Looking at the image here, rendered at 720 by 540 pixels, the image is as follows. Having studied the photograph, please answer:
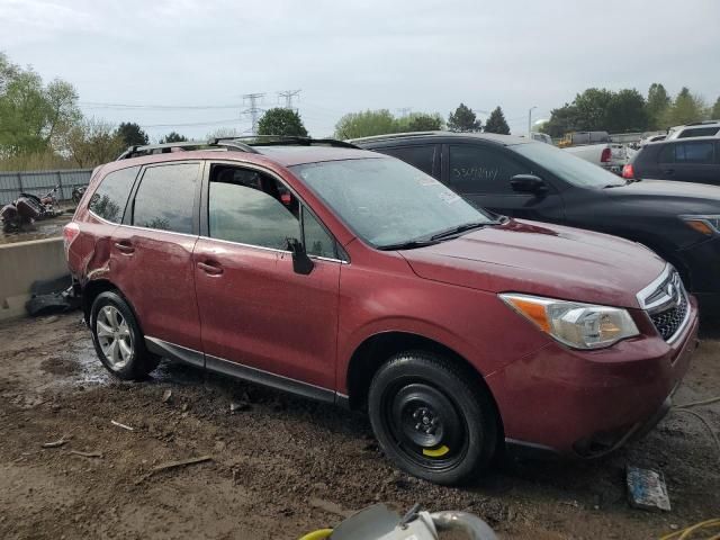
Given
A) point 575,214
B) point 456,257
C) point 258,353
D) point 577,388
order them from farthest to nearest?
point 575,214
point 258,353
point 456,257
point 577,388

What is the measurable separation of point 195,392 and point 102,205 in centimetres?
171

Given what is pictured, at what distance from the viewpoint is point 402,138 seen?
6645mm

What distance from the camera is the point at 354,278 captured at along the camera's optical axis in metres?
3.31

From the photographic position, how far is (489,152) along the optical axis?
607 cm

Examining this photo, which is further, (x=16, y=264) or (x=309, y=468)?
(x=16, y=264)

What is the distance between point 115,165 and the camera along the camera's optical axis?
5105 mm

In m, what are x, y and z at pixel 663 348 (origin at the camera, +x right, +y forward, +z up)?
(1.40, 2.86, -0.36)

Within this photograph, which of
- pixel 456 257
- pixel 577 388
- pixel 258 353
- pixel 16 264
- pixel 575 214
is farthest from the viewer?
pixel 16 264

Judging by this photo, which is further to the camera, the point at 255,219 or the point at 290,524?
the point at 255,219

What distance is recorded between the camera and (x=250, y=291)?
376 cm

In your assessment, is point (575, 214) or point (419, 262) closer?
point (419, 262)

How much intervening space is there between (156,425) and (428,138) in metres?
3.92

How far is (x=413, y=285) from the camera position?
10.3ft

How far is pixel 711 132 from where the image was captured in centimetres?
1645

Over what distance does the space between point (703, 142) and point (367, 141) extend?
613cm

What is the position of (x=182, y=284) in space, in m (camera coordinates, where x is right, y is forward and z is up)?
(-1.19, 4.18, -0.09)

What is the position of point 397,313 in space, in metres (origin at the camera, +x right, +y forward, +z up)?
(0.19, 3.13, -0.22)

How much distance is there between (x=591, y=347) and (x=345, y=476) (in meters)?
1.50

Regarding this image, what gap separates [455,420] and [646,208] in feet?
10.9

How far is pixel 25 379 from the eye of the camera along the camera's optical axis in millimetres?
5176

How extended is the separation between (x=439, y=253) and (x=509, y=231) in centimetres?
86

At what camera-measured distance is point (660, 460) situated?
342 cm
